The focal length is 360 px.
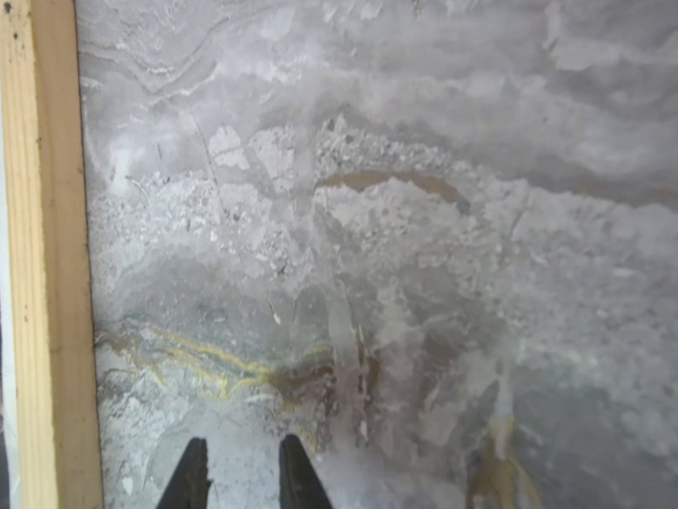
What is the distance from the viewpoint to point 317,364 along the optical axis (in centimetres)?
11.0

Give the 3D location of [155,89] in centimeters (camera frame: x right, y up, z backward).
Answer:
(-6.6, 5.7, -12.0)

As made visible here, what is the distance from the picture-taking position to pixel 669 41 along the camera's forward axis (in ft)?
0.321

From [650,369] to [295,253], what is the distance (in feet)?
0.269

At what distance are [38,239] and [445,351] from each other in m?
0.135

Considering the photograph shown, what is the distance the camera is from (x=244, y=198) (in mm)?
114

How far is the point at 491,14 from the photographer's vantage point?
0.103 m

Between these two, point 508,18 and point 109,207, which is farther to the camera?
point 109,207

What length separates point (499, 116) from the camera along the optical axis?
0.103 metres

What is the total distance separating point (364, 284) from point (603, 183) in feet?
0.185

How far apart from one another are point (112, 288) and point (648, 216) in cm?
15.3

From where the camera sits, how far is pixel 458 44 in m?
0.104

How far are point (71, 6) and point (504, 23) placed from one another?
6.08 inches

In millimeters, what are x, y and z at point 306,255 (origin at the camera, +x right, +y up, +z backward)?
(-11, 0, -111)

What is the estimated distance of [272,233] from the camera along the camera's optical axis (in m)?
0.112

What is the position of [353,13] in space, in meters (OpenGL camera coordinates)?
(0.003, 0.065, -0.108)

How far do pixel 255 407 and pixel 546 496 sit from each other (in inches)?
2.93

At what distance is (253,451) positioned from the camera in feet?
0.372

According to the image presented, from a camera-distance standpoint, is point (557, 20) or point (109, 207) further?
point (109, 207)

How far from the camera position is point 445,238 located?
4.12 inches
